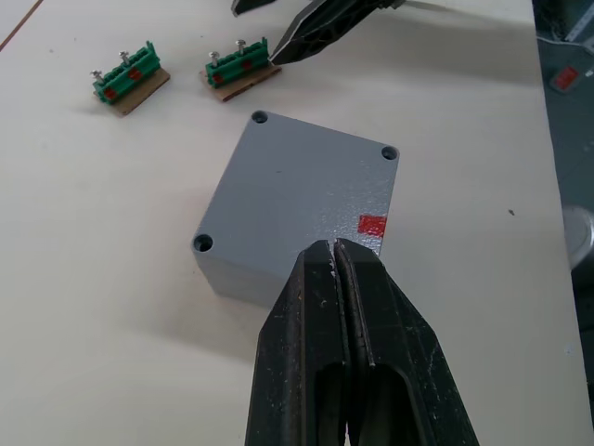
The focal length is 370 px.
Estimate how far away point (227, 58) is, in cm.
23.7
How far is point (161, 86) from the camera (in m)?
0.25
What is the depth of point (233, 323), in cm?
18.3
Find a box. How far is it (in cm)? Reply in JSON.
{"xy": [298, 205], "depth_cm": 15.0}
